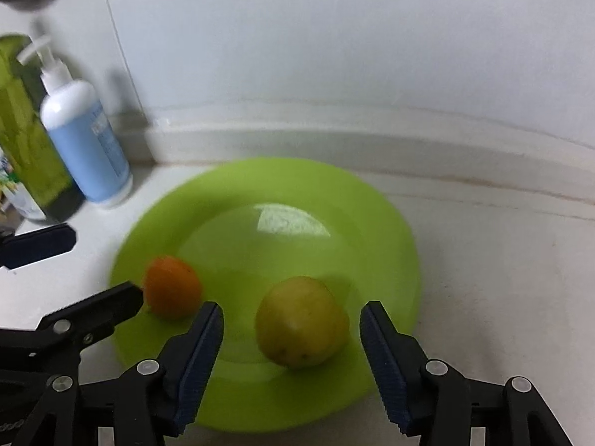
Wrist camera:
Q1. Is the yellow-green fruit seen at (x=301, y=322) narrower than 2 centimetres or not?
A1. No

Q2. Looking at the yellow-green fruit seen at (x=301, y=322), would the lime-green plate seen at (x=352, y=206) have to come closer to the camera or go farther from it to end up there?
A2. Closer

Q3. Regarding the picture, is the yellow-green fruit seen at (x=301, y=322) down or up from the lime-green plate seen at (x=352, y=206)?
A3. Down

